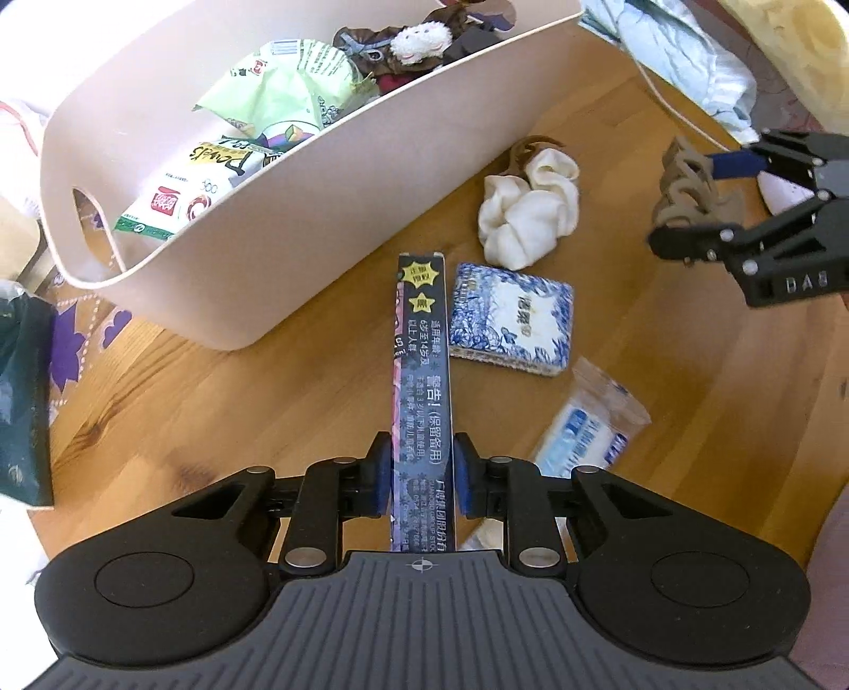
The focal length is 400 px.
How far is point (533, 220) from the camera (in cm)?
19.2
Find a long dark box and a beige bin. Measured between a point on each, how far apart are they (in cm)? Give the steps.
Long dark box: at (423, 470), depth ~ 13.7 cm
Beige bin: at (305, 219), depth ~ 14.3 cm
Gap in the image plane ~ 10.4 cm
Depth gap = 14.3 - 13.7 = 0.6 cm
Straight-line distance = sqrt(gap in the image plane**2 + depth gap**2) = sqrt(10.4**2 + 0.6**2) = 10.4 cm
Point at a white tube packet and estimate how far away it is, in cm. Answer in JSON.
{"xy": [599, 417], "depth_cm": 19.8}
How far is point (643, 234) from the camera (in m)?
0.245
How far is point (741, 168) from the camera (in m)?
0.176
